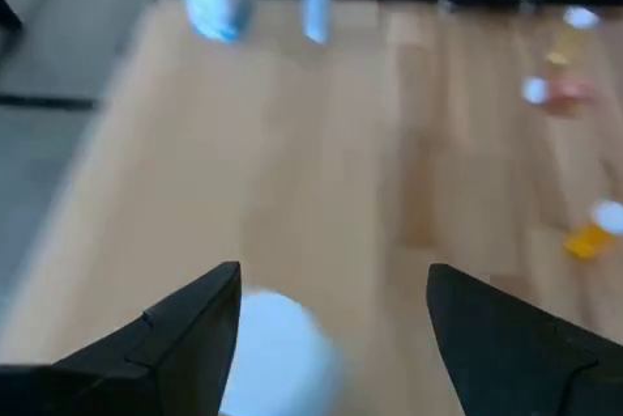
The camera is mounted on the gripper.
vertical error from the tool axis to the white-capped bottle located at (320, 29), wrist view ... 75 millimeters up
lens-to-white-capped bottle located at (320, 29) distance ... 316 millimeters
